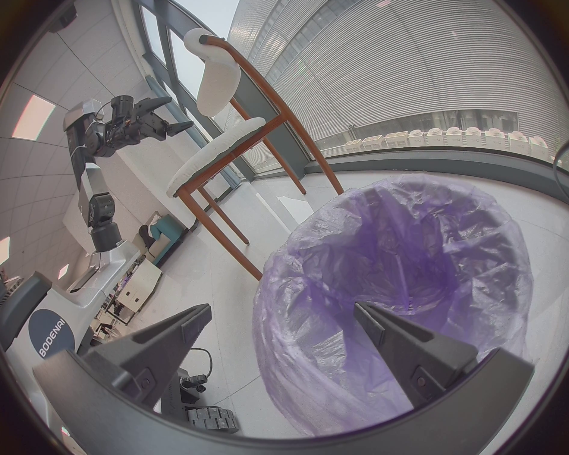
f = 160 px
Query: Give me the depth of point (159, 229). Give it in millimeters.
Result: 2406 mm
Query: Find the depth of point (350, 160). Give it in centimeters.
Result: 70.5 cm
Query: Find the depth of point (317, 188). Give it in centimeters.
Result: 81.5 cm
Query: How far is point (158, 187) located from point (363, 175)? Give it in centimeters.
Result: 303.2 cm
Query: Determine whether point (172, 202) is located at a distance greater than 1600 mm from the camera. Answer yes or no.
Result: yes
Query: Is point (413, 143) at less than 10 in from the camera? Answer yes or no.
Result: no
